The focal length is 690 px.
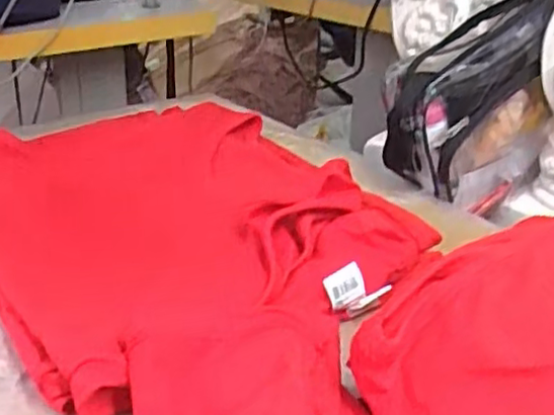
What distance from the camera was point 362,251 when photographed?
0.580m

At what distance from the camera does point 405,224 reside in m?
0.602

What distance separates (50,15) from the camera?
97.5cm

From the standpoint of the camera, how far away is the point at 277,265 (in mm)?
560

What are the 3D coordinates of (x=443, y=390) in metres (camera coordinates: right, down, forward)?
(0.092, 0.103, 0.400)

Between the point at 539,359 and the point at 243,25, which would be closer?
the point at 539,359

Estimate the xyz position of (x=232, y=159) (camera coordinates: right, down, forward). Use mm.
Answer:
(-50, -54, 778)

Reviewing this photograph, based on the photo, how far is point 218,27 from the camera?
1520 millimetres

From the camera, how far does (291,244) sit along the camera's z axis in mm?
577

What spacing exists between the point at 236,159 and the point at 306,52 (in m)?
0.920

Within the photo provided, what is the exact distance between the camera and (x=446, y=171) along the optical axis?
2.299 feet

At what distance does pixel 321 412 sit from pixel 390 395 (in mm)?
41

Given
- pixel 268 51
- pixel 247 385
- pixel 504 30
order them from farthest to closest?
1. pixel 268 51
2. pixel 504 30
3. pixel 247 385

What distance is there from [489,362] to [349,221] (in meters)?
0.225

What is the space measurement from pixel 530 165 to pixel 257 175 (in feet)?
0.938

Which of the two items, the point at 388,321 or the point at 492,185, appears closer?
the point at 388,321

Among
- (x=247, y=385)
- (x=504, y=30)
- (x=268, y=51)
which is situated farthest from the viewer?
(x=268, y=51)

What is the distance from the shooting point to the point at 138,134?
81.3cm

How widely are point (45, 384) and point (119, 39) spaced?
0.654m

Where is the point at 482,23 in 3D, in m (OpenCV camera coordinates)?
(0.206, -0.186, 0.727)

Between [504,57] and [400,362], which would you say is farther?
[504,57]

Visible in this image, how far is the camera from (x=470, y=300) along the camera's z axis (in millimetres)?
414

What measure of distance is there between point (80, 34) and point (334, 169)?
0.465 m
